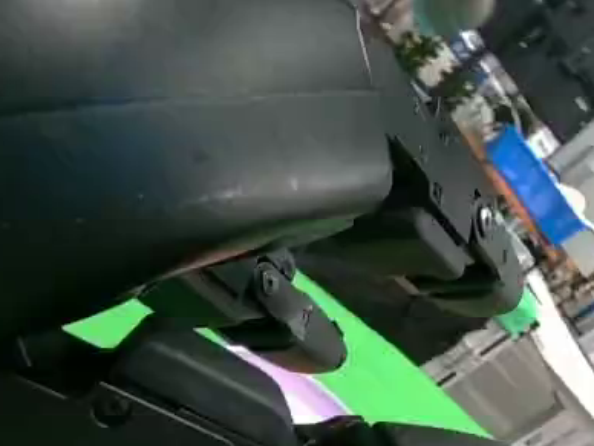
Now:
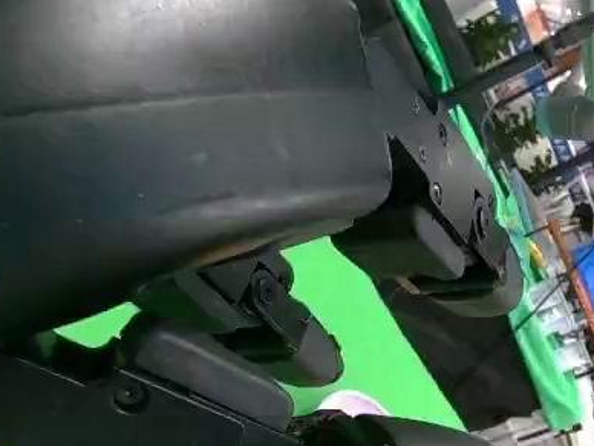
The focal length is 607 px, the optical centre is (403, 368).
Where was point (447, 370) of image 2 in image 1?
[387, 304]
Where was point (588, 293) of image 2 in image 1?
[509, 186]
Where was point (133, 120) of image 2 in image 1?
on the gripper
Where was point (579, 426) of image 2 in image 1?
[537, 323]
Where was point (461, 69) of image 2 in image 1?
out of view
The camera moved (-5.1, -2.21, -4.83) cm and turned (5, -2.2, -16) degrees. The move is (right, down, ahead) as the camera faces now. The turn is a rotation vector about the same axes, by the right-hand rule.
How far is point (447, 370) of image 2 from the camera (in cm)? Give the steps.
In image 1: (387, 304)
Lens distortion: small
Corrected for the turn = (387, 304) rotated by (-5, 2.2, 16) degrees = (421, 358)
Shift in x = 421 - 447 = -26 px
Pixels from centre = 421 - 403 = 18 px
Depth = (focal length * move right - pixels from centre * move ahead) / shift = (607 * (-5.1) - 18 * (-4.83)) / (-26) = (-3095.7 - (-86.94)) / (-26) = -3008.76 / (-26) = 115.7 cm
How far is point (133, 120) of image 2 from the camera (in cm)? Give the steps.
In image 1: it moves with the camera, so can't triangulate
Depth by eye ≈ 6.0 cm
